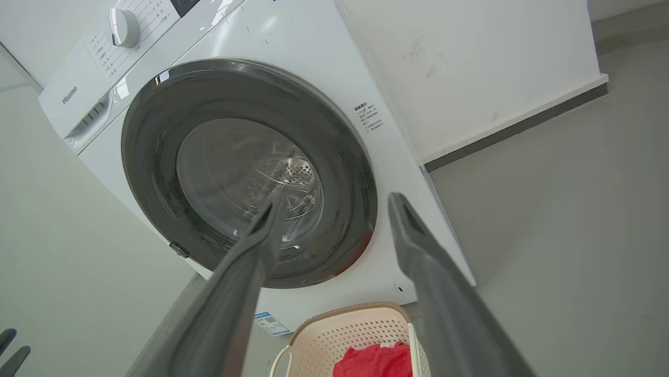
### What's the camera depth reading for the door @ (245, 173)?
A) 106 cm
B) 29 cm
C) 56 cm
C

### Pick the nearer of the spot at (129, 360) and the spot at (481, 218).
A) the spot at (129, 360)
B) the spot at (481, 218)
B

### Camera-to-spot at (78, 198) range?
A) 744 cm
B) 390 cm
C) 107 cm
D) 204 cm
C

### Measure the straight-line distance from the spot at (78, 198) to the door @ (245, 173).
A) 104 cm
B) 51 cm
A

